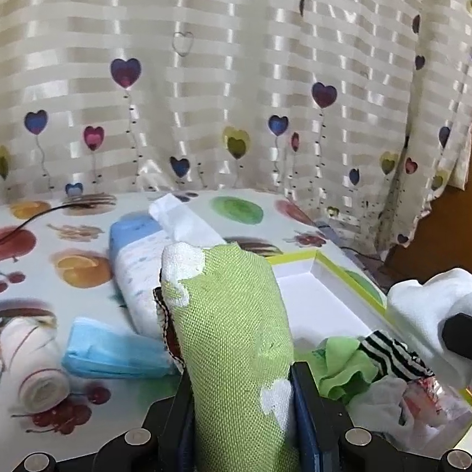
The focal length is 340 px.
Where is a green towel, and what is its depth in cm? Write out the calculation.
Location: (222, 296)
Opposite edges: (194, 405), (291, 386)
Size in pixels = sqrt((291 - 194)**2 + (405 - 386)**2) = 99 px
True size ~ 2.9 cm
Distance = focal length * true size / size in pixels = 340 * 2.9 / 99 = 10.0 cm
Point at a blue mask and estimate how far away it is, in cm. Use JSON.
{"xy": [99, 351], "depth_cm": 22.8}
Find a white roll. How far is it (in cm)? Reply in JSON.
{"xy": [28, 348], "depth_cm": 21.3}
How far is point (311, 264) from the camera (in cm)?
43.2
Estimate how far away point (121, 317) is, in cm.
31.9
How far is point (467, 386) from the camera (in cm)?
13.6
